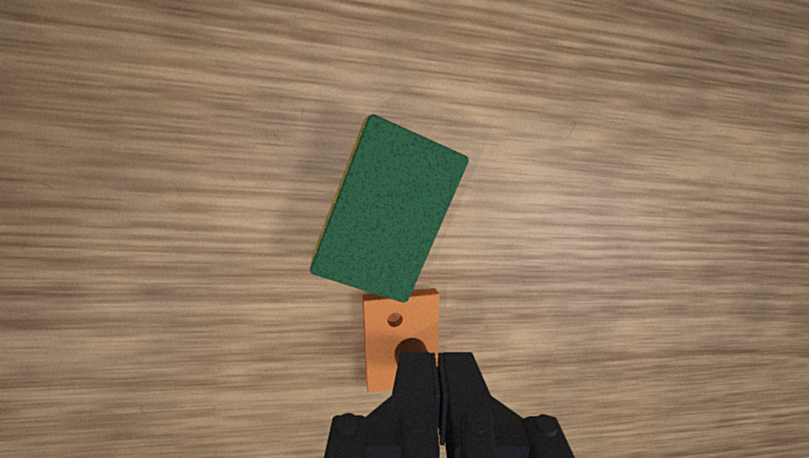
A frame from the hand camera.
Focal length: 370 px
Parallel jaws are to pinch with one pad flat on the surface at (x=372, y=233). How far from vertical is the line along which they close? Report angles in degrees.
Approximately 0°.
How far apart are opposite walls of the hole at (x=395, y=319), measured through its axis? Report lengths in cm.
Approximately 1.1cm.
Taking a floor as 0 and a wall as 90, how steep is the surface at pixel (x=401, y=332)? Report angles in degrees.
Approximately 0°.
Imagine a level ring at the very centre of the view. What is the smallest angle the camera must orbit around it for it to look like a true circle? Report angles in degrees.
Approximately 18°.
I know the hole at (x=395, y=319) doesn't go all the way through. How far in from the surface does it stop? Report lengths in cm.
Approximately 0.8cm.
